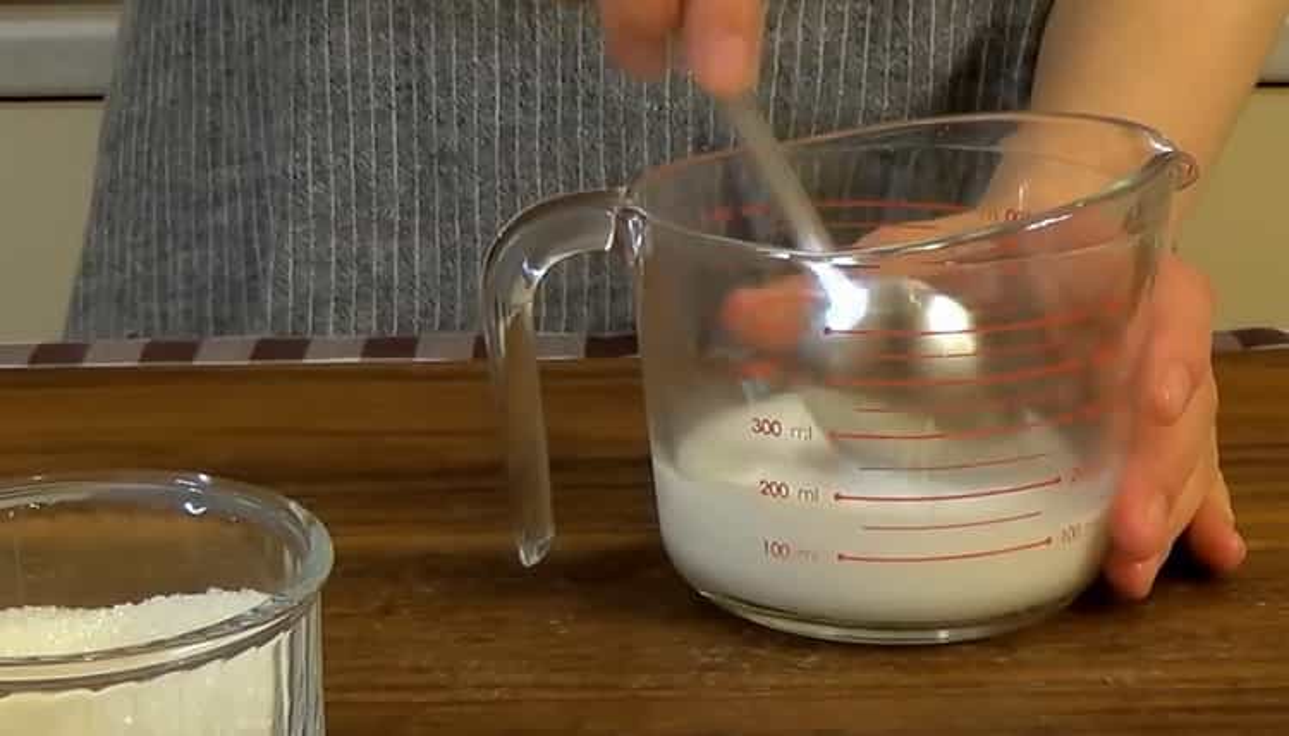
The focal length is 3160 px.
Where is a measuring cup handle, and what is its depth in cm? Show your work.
Location: (519, 344)
Edge pixels: (519, 558), (550, 200)
Apparent span = sqrt((550 - 519)^2 + (558 - 200)^2) = 359 px
Real span ≈ 9.3 cm
Distance from the camera = focal length * real span / apparent span = 3160 * 9.3 / 359 = 81.9 cm
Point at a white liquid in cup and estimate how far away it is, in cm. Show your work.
Location: (870, 533)
Edge pixels: (660, 506), (1104, 544)
Apparent span = sqrt((1104 - 660)^2 + (544 - 506)^2) = 446 px
Real span ≈ 10.9 cm
Distance from the camera = focal length * real span / apparent span = 3160 * 10.9 / 446 = 77.2 cm
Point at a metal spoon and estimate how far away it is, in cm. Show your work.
Location: (777, 174)
Edge pixels: (733, 97), (822, 251)
Apparent span = sqrt((822 - 733)^2 + (251 - 97)^2) = 178 px
Real span ≈ 4.7 cm
Distance from the camera = focal length * real span / apparent span = 3160 * 4.7 / 178 = 83.4 cm
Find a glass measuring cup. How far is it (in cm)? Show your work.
Location: (870, 367)
Edge pixels: (504, 429), (1148, 325)
Apparent span = sqrt((1148 - 504)^2 + (429 - 325)^2) = 652 px
Real span ≈ 16.1 cm
Distance from the camera = focal length * real span / apparent span = 3160 * 16.1 / 652 = 78.0 cm
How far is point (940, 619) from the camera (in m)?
0.778
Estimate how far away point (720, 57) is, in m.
0.772
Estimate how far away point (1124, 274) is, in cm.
78.5
